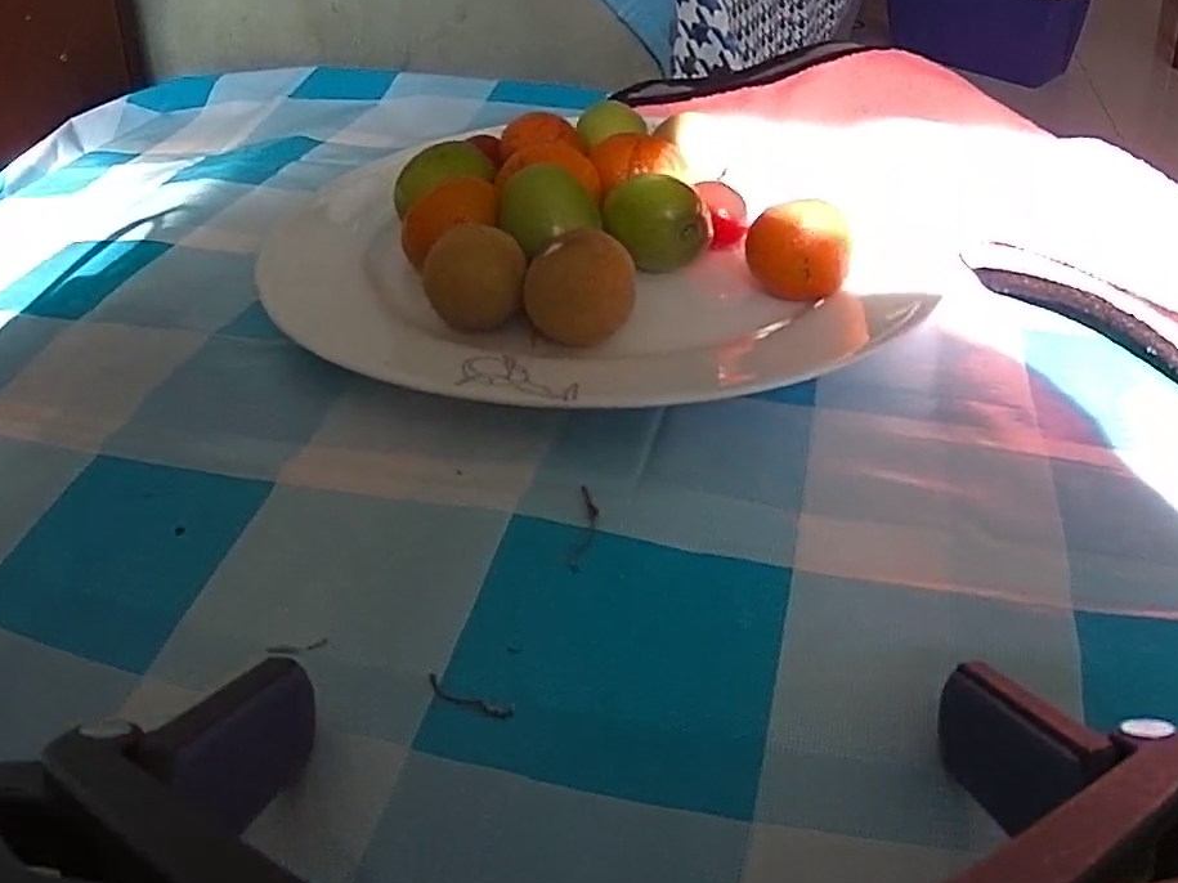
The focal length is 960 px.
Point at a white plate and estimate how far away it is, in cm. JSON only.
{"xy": [699, 339], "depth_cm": 24.0}
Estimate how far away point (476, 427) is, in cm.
21.8
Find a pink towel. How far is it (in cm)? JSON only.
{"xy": [1078, 228], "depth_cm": 26.9}
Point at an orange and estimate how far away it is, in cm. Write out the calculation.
Position in the image: (800, 245)
Edge pixels: (746, 250), (850, 250)
Size in pixels = 850 − 746 = 104 px
Real size ≈ 2.8 cm
Depth = focal length × real size ÷ size in pixels = 960 × 2.8 ÷ 104 = 25.8 cm
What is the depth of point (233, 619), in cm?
17.3
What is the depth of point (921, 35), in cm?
168.5
